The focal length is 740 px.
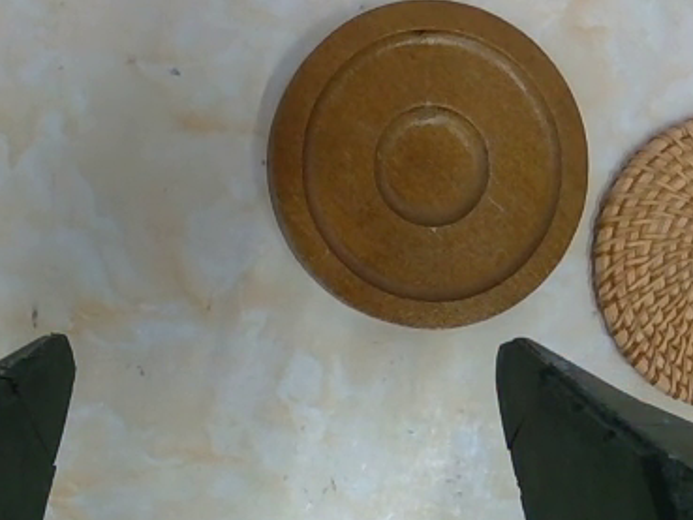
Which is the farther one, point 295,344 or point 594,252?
point 594,252

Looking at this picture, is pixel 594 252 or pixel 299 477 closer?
pixel 299 477

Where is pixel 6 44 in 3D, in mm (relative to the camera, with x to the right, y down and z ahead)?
(-109, -69, 225)

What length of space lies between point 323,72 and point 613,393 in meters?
0.155

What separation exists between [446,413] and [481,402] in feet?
0.044

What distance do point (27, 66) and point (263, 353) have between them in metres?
0.121

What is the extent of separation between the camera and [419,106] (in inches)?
9.79

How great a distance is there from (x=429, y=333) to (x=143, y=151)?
0.375 ft

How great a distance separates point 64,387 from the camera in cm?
14.3

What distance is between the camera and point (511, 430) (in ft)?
0.473

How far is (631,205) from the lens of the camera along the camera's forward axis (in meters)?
0.268

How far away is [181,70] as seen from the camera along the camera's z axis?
0.238 m

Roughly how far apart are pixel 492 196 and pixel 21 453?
17.9 cm

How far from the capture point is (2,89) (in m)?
0.225

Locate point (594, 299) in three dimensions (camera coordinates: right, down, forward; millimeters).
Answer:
(88, 14, 270)

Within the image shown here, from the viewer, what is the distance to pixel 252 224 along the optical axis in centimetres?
24.3

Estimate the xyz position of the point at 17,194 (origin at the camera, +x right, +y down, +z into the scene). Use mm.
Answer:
(-105, -21, 226)

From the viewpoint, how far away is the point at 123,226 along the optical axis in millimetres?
233

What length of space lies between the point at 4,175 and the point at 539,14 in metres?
0.192

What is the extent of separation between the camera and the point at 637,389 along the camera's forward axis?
0.274 metres

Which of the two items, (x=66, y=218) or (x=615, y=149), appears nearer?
(x=66, y=218)
